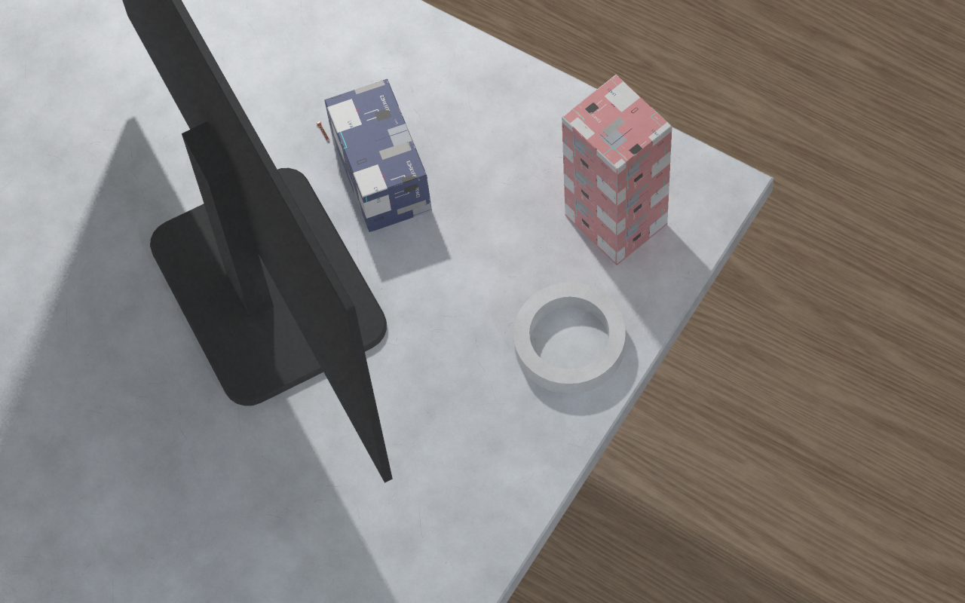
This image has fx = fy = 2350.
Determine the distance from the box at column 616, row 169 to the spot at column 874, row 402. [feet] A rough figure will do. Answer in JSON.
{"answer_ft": 3}
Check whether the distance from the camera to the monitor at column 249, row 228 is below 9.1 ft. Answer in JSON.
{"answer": true}
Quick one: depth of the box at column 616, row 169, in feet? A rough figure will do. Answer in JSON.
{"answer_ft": 7}
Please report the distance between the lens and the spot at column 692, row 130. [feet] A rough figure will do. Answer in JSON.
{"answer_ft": 10}
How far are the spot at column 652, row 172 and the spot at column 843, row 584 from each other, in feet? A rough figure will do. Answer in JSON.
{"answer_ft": 3}
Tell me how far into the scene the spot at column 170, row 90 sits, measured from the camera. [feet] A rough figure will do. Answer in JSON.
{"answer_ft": 7}
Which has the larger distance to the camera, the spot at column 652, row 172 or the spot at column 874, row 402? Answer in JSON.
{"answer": "spot at column 874, row 402"}
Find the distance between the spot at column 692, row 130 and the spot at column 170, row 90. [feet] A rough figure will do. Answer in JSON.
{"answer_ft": 4}
